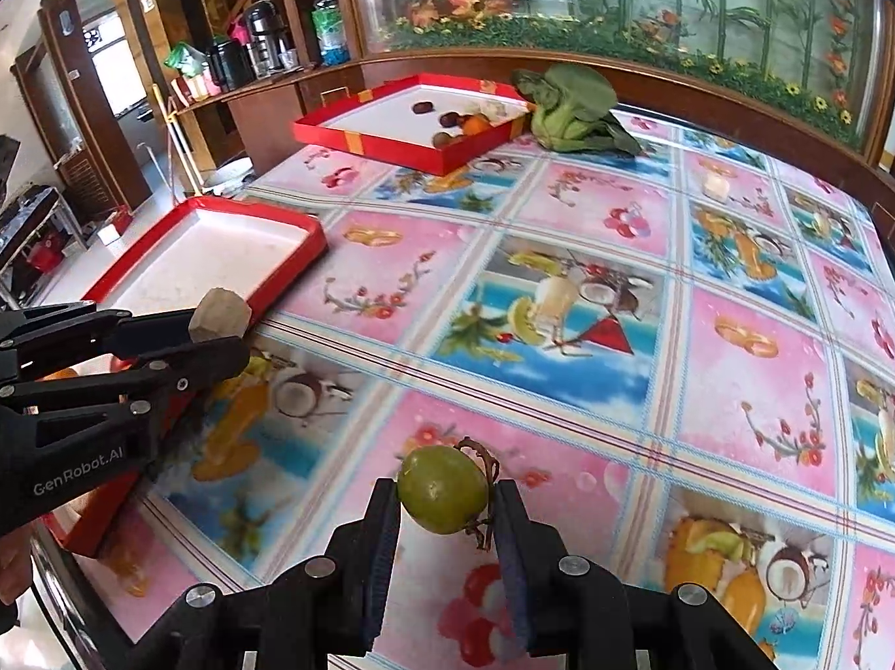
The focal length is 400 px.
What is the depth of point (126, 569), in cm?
16.3
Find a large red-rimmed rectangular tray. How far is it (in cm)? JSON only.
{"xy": [375, 125], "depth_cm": 44.3}
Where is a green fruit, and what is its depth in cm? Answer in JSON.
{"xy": [440, 487], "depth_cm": 10.7}
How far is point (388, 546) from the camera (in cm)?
9.7
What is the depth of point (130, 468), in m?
0.09
